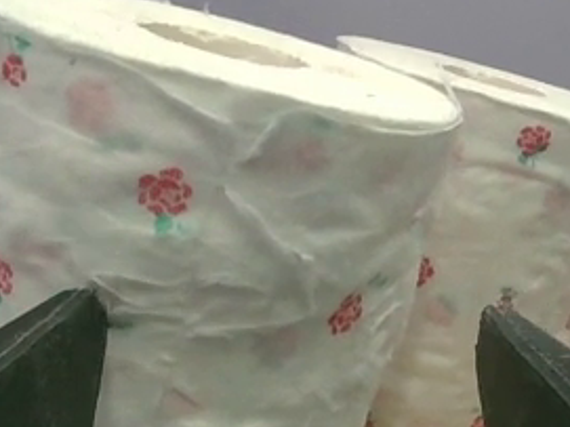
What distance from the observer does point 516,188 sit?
9.23 inches

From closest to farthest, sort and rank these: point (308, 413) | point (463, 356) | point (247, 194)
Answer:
1. point (247, 194)
2. point (308, 413)
3. point (463, 356)

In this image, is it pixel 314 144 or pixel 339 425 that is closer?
pixel 314 144

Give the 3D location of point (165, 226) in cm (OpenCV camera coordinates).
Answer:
(-2.1, 0.2, 14.6)

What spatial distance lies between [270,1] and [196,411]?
0.450 m

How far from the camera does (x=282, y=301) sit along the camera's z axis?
6.13 inches

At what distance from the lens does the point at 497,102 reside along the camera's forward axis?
0.226 metres

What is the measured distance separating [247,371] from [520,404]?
58 mm

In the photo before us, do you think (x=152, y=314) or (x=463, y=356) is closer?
(x=152, y=314)

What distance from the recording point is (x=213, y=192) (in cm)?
14.4

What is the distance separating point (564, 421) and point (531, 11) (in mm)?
491

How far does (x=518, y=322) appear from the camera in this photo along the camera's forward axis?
0.436ft

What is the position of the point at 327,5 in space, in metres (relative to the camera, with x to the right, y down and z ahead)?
(0.029, -0.142, 0.565)

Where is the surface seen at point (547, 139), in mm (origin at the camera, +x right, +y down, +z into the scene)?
(74, -21, 229)

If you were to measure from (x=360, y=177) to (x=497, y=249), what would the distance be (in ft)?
0.325

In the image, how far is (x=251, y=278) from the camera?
0.152m

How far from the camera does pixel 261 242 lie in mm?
150

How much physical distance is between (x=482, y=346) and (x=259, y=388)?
0.045 meters

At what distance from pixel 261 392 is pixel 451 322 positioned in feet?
0.332

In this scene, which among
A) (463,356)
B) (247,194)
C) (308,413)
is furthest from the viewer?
(463,356)

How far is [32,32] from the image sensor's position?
146mm

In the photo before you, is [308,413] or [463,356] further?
[463,356]

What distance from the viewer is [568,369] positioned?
109mm
